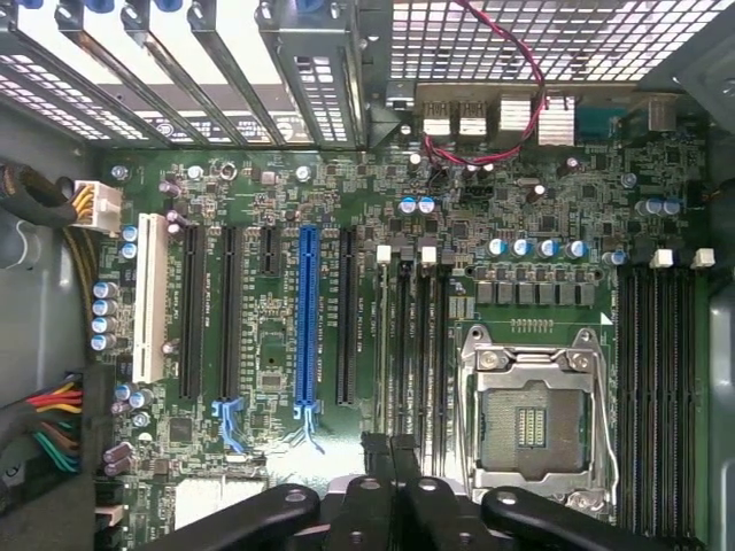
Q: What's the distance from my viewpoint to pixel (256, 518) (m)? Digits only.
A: 0.083
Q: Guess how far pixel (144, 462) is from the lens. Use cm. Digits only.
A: 23.7
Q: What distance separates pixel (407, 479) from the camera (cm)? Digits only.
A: 10.7
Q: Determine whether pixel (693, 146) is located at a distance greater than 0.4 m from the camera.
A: Nope
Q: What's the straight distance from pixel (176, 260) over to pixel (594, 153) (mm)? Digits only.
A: 229
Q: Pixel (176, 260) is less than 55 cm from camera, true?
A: Yep
